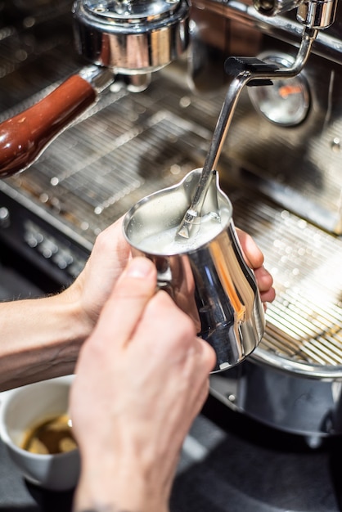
**Roughly how much farther back than the stainless steel milk pitcher at pixel [200, 266] is pixel [11, 234]?
[a] 417 millimeters [b] 711 millimeters**
a

**How far would I have to move to get from the stainless steel milk pitcher at pixel [200, 266] to pixel [11, 234] in a straight line?
[a] 989 millimeters [b] 453 millimeters**
b

**Does the gap between the lens and the steam wand at pixel [239, 81] exceed 300 millimeters?
[a] Yes [b] No**
a

**Which has the larger distance to the camera, pixel [304, 352] or pixel [132, 191]?
[a] pixel [132, 191] [b] pixel [304, 352]**
a

**How far does the camera sit from pixel [335, 207]?
[a] 456 millimeters [b] 959 millimeters [c] 2018 millimeters [d] 216 millimeters**
b

**What's the as-the-crow-flies distance from the steam wand at pixel [239, 81] to pixel [335, 207]?
[a] 62 millimeters [b] 589 millimeters [c] 131 millimeters [d] 278 millimeters**
d

